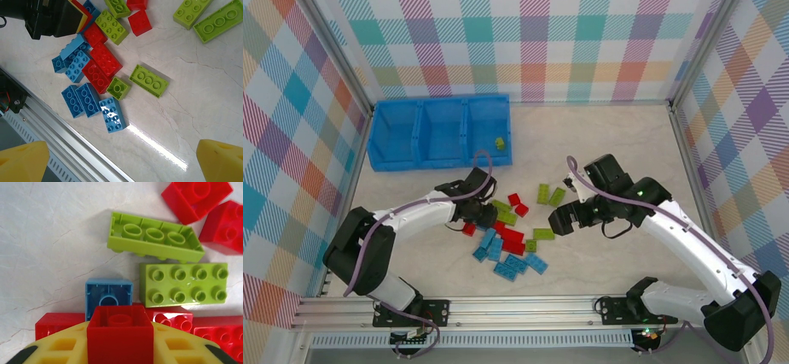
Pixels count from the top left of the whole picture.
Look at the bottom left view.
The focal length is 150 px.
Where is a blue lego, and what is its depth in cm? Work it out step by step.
Position in the image: (109, 293)
Edges: (85, 299), (132, 299)
Apparent span = 132 − 85 = 47 px
True span ≈ 3.1 cm
Distance from the camera = focal length × true span ÷ apparent span = 150 × 3.1 ÷ 47 = 9.9 cm
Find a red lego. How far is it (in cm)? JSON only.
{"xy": [120, 331], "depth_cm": 6.7}
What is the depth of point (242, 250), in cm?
11.1
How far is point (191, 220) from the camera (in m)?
0.106
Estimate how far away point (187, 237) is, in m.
0.114
